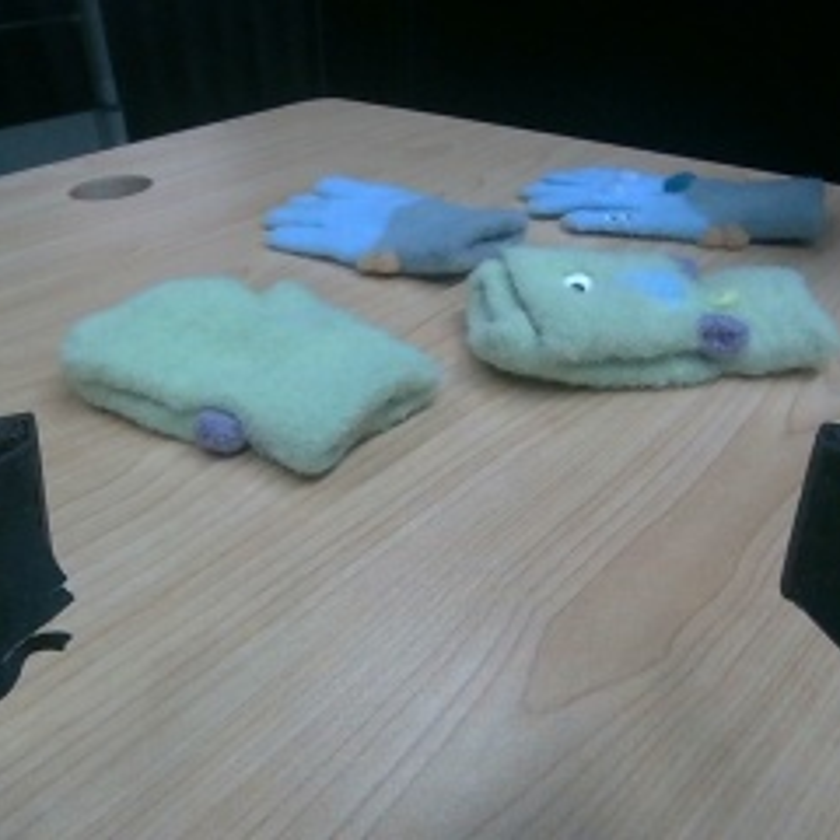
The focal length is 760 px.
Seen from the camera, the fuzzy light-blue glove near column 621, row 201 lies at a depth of 36.2 centimeters.
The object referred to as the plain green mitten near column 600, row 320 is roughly 11.7 centimeters long.
